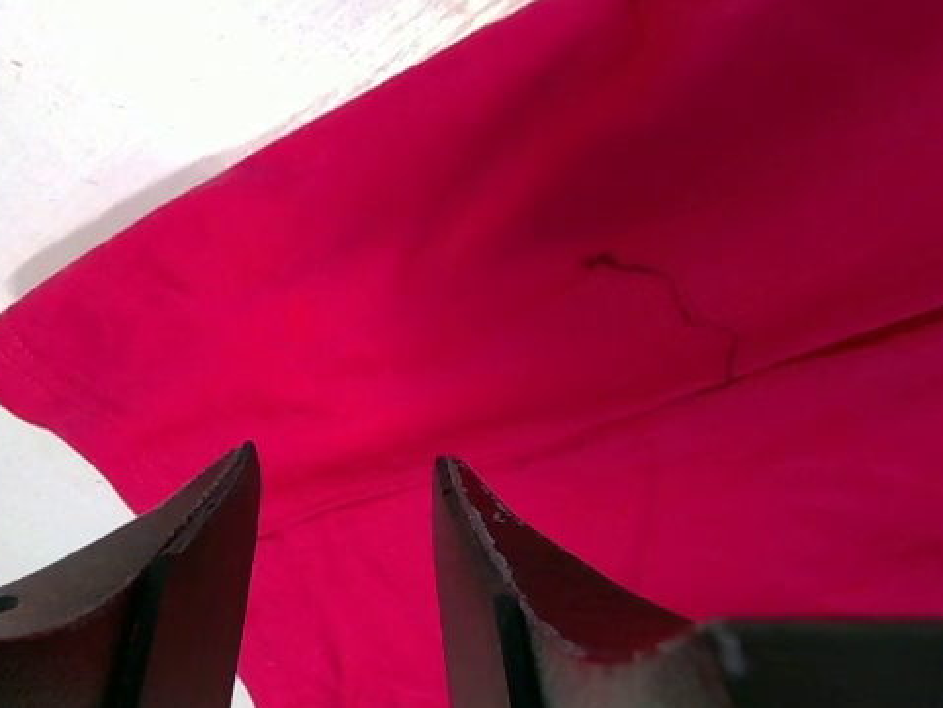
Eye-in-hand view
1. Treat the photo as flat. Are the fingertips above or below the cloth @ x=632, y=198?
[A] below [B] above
A
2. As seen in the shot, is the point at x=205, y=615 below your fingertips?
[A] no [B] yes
B
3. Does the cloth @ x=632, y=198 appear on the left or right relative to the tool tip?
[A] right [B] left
A
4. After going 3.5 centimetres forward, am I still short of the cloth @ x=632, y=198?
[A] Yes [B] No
A
